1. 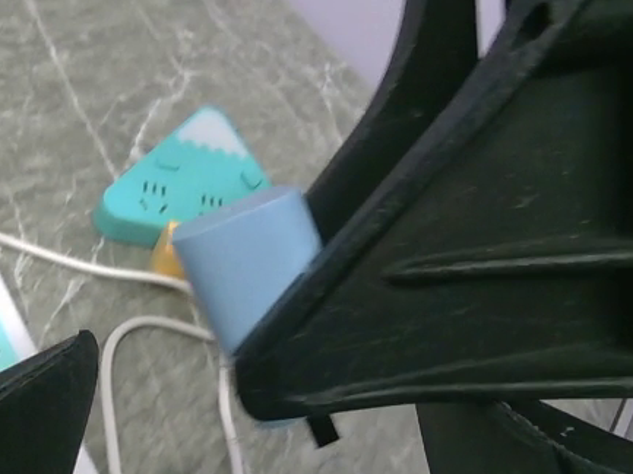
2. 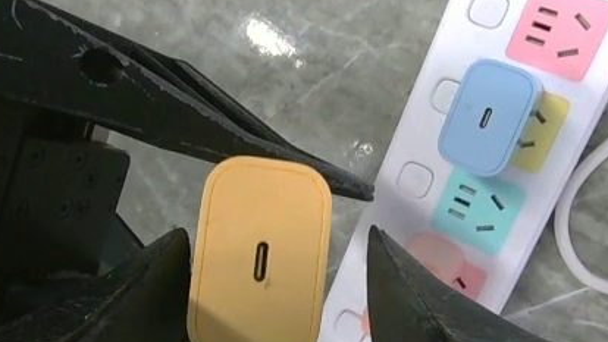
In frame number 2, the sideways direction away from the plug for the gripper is left.
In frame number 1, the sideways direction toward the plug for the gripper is left.
